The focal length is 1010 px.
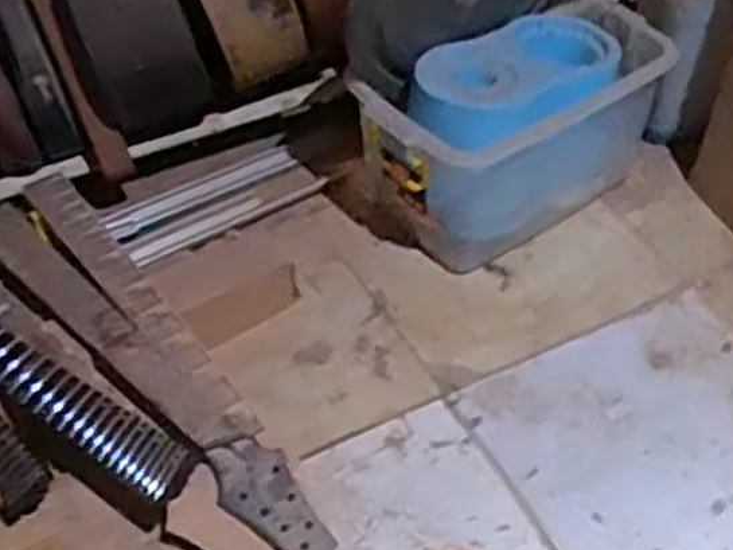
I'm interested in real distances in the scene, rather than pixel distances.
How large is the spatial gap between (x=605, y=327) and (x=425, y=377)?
25.2 cm

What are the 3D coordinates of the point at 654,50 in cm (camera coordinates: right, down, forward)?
(39.4, -30.7, 138.0)

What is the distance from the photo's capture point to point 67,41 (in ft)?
4.237

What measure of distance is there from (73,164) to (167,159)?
0.452 ft

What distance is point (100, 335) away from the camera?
48.32 inches

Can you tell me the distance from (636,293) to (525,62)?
34.7cm

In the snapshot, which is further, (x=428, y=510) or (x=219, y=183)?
(x=219, y=183)

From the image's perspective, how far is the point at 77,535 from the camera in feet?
3.658

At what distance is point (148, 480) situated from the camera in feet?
3.666

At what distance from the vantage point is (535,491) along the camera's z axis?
1162mm

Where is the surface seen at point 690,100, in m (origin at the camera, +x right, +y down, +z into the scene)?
(0.484, -0.261, 1.500)

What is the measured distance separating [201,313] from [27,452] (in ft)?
0.909

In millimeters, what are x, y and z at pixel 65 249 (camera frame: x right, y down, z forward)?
(-392, -32, 1341)

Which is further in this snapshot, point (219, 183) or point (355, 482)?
point (219, 183)

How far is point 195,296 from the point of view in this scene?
1316 mm

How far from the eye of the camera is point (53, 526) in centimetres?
112.4

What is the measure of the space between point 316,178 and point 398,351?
34.6cm

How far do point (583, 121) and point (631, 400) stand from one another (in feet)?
1.210

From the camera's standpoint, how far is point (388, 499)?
3.802 ft

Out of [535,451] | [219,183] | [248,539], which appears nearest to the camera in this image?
[248,539]

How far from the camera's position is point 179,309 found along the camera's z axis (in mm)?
1292

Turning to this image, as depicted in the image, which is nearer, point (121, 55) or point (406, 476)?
point (406, 476)

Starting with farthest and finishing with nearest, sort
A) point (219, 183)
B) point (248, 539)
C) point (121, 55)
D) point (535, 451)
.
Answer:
point (219, 183), point (121, 55), point (535, 451), point (248, 539)
